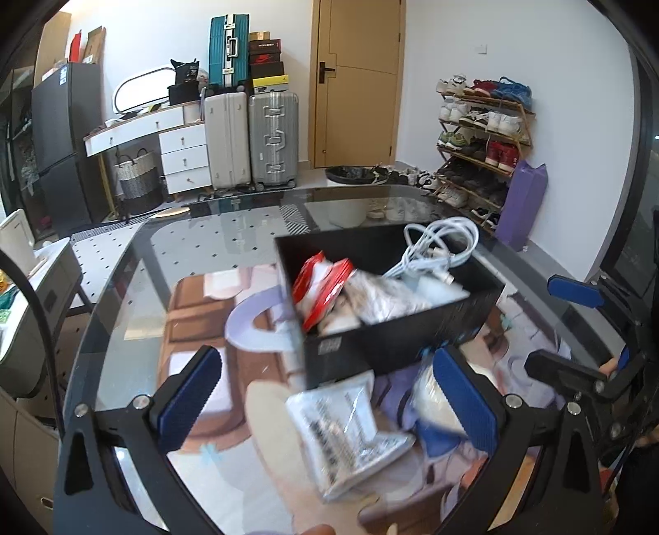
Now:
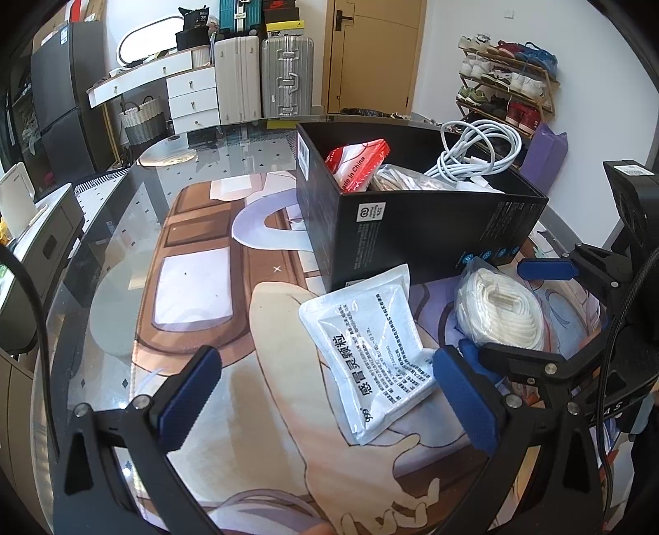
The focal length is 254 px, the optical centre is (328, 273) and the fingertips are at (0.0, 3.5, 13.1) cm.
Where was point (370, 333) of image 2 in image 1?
[339, 421]
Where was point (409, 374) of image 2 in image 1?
[368, 450]
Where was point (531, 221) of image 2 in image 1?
[489, 304]
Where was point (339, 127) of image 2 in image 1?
[313, 238]
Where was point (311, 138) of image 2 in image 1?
[285, 257]
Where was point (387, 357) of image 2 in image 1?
[352, 438]
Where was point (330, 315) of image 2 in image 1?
[308, 408]
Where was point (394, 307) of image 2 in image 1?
[358, 403]
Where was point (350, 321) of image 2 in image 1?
[324, 412]
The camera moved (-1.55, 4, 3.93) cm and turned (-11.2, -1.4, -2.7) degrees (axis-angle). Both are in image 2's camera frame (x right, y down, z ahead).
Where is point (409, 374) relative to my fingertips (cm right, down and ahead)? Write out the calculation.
In image 1: (368, 450)
Lens distortion: noticeable, but triangulation still works here
Corrected for the turn = (368, 450) rotated by (11.2, 1.4, 2.7) degrees = (363, 386)
Shift in x = 363 − 409 = -46 px
Pixels from centre = 363 − 328 = 35 px
Depth = (focal length × move right − pixels from centre × move ahead) ÷ shift = (254 × (-1.55) − 35 × 3.93) ÷ (-46) = (-393.7 − 137.55) ÷ (-46) = -531.25 ÷ (-46) = 11.5 cm
Right of the camera ≈ 4.1 cm
Down from the camera ≈ 5.1 cm
Offset = (right, down, depth) − fingertips = (4.1, 5.1, 11.5) − (0.0, 3.5, 13.1) = (4.1, 1.6, -1.6) cm
If I closed now, would that point be between the fingertips? maybe
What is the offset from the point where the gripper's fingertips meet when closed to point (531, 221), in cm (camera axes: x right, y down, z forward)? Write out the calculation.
In image 1: (489, 304)
Lens distortion: too large to triangulate
Depth ≈ 14.8 cm
Right of the camera ≈ 16.0 cm
Down from the camera ≈ -4.1 cm
Offset = (right, down, depth) − fingertips = (16.0, -4.1, 14.8) − (0.0, 3.5, 13.1) = (16.0, -7.6, 1.7) cm
If I closed now, would that point be between the fingertips? no
